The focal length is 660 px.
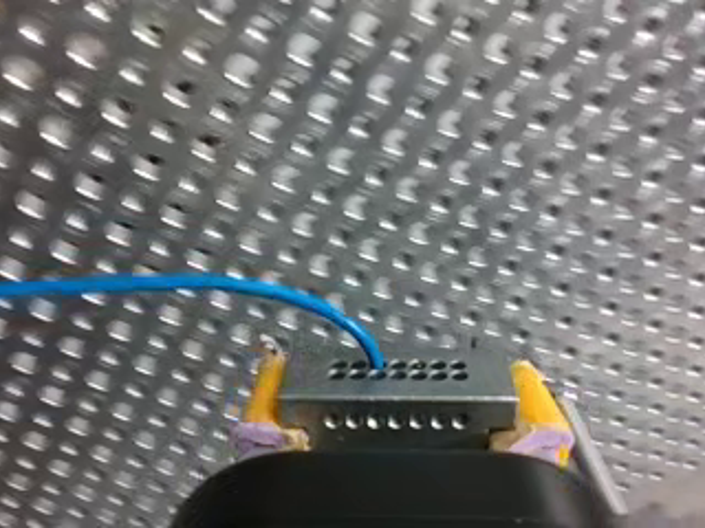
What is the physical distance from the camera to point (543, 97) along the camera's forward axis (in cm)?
22.8

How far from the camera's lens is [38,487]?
305 mm

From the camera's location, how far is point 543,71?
0.223 m

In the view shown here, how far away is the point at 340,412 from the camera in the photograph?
11.2 cm

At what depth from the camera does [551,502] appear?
82 millimetres

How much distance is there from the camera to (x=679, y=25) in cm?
22.0

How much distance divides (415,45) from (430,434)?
140mm

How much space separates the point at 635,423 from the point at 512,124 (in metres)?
0.197

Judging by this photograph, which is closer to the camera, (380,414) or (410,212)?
(380,414)

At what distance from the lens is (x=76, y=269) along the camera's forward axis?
0.800 ft

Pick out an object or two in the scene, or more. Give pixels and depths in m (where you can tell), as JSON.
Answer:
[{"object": "grey connector", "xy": [395, 414], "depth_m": 0.113}, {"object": "blue cable", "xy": [142, 284]}]

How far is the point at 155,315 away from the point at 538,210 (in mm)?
153

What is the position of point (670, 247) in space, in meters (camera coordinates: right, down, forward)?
(0.134, -0.007, 0.273)

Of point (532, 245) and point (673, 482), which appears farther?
point (673, 482)

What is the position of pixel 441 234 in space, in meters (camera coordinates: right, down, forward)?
(0.034, -0.011, 0.254)

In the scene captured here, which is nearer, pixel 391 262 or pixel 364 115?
pixel 364 115

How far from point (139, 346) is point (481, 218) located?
143 millimetres

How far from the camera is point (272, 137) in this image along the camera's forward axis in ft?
0.738
